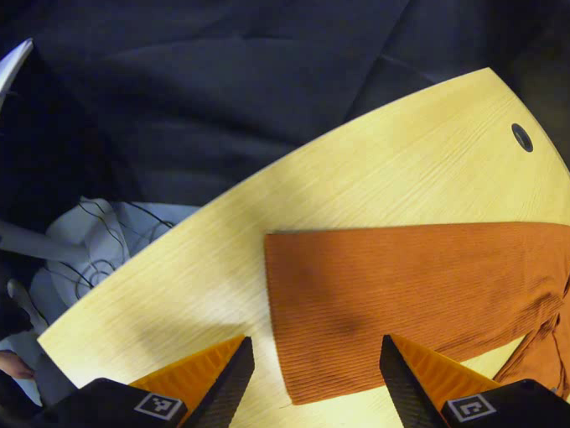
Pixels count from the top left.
1. I'm trying to tell which is farther from the camera, the spot at pixel (411, 259) or the spot at pixel (319, 80).
The spot at pixel (319, 80) is the farther one.
2. I'm trying to tell which is farther from the camera, the spot at pixel (280, 112) or the jacket near (427, 294).
The spot at pixel (280, 112) is the farther one.
3. I'm trying to tell which is farther from the camera, the spot at pixel (420, 264) or the spot at pixel (256, 97).
The spot at pixel (256, 97) is the farther one.
